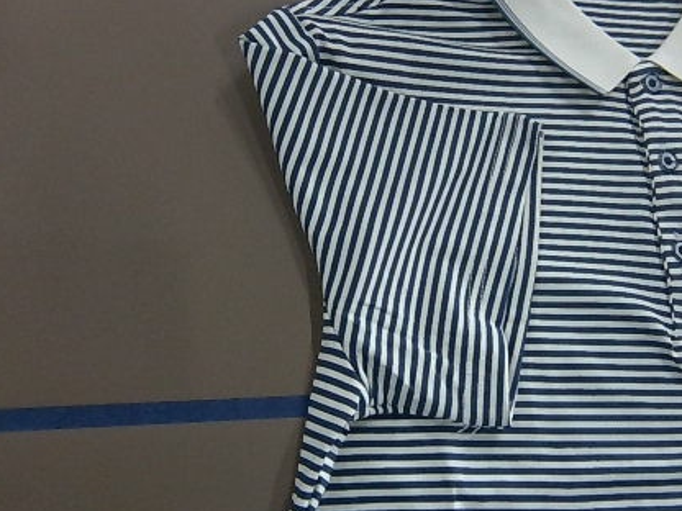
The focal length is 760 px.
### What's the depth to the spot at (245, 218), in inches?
Approximately 14.9 inches.

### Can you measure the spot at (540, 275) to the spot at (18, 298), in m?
About 0.247 meters apart.

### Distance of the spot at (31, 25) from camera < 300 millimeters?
no

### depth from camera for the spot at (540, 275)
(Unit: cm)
Roughly 38.2 centimeters from the viewpoint.

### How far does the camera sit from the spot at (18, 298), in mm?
Around 356 millimeters.

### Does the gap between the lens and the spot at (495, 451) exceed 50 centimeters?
no

